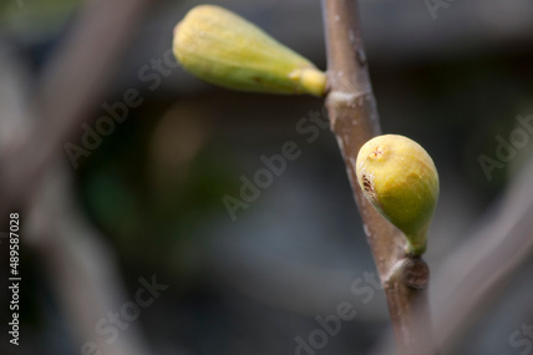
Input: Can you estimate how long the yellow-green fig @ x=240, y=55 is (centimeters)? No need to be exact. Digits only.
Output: 4
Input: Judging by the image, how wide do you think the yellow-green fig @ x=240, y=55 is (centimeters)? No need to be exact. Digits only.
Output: 2
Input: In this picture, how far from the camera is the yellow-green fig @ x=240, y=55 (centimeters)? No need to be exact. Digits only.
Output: 31
